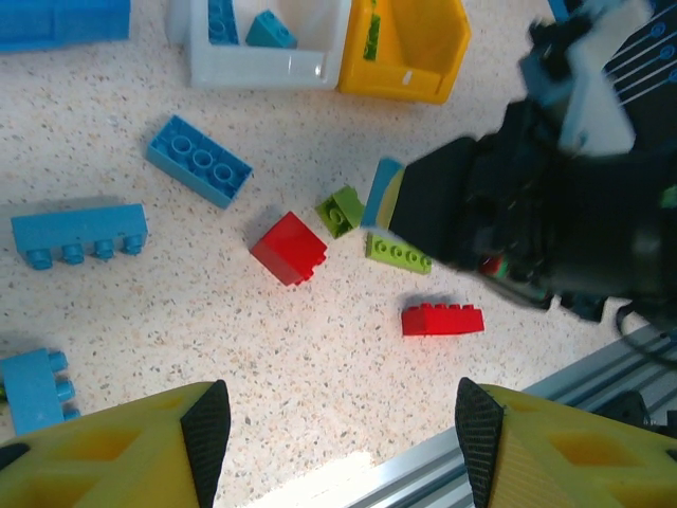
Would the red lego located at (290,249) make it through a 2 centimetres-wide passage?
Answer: no
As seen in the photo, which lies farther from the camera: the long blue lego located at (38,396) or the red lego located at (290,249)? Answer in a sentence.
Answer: Comparing how far the long blue lego located at (38,396) and the red lego located at (290,249) are from the camera, the farther is the red lego.
